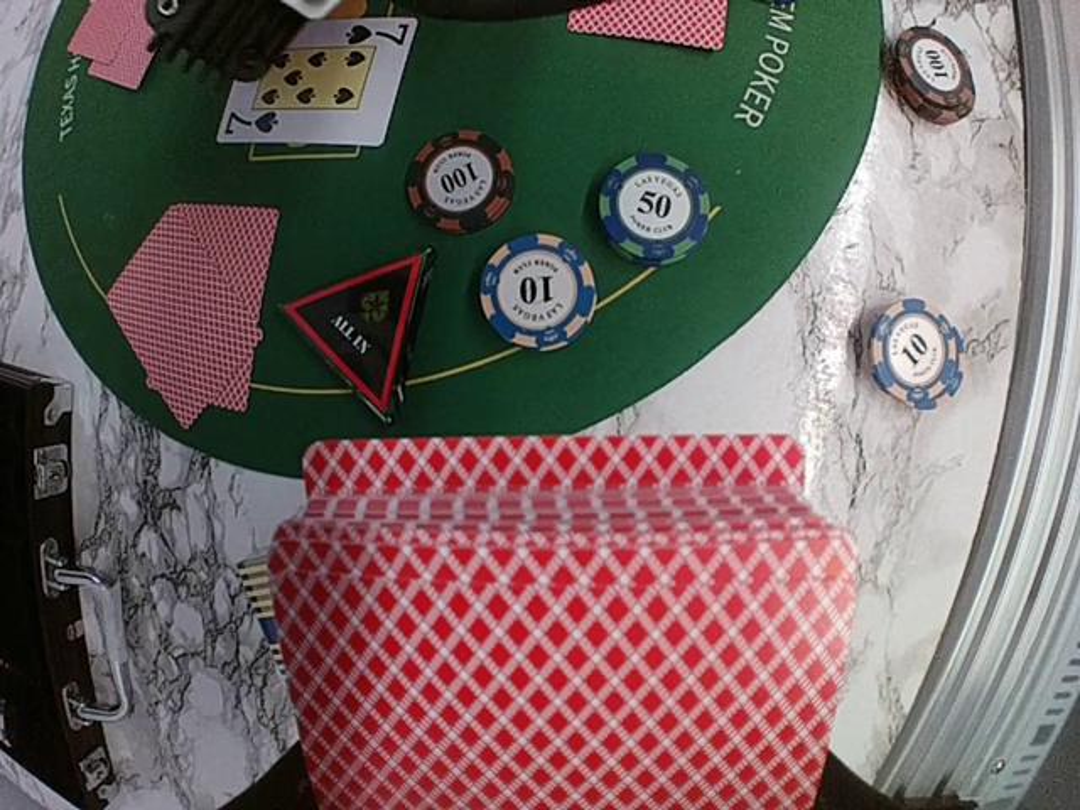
In this image, is the chip seen at 537,286 narrower than 7 cm? Write 1 for yes and 0 for no.
1
Measure how far the red-backed card seen at 696,24 and the red-black triangle marker seen at 361,321 are from each other. (Unit: cm) Number only.
17.9
